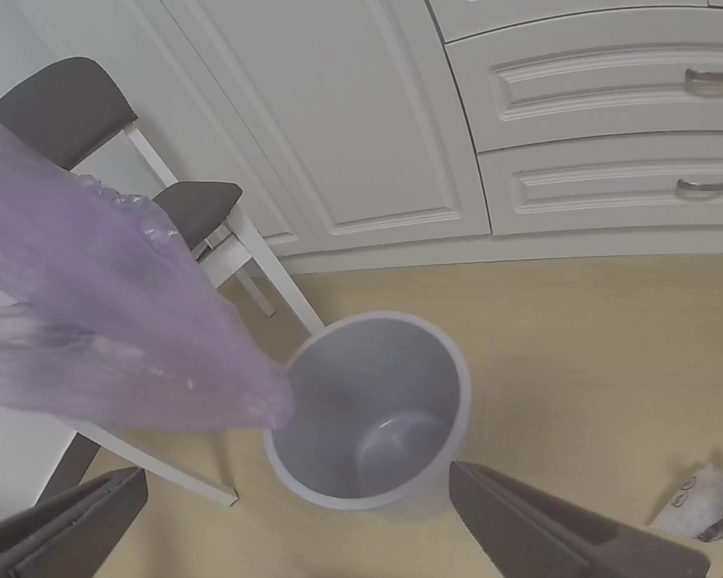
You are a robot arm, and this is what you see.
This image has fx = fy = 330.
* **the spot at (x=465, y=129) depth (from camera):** 52cm.
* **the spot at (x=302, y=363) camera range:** 41cm.
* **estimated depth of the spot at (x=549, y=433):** 45cm.
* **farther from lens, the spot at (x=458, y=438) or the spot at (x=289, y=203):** The spot at (x=289, y=203).
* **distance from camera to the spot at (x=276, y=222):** 81cm.
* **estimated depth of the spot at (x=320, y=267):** 91cm.
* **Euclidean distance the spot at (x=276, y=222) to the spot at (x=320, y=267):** 18cm.
